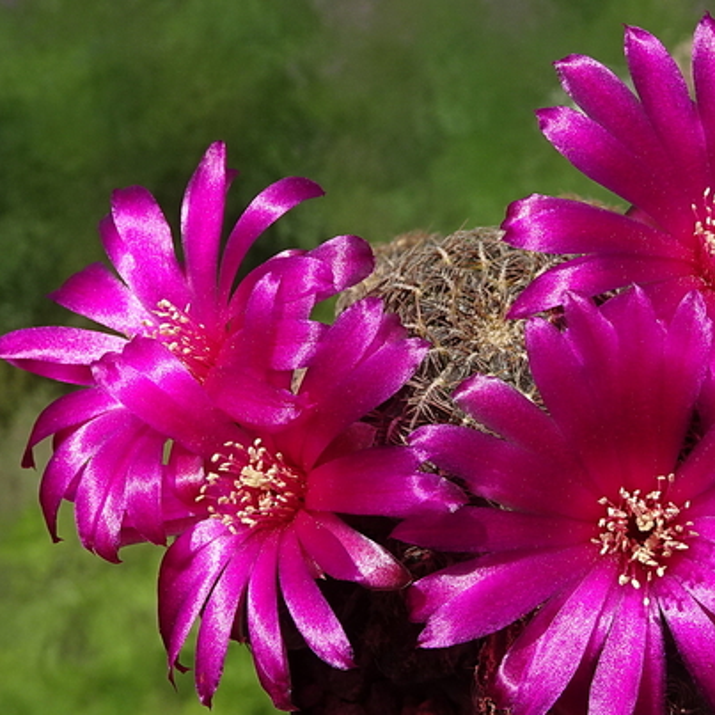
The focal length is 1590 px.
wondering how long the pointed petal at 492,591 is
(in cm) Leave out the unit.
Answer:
1.6
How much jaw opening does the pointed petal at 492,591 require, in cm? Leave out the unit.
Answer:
0.6
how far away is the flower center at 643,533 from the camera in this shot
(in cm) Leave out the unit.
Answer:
13.6
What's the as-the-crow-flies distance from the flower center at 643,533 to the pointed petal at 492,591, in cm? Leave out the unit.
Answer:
1.5
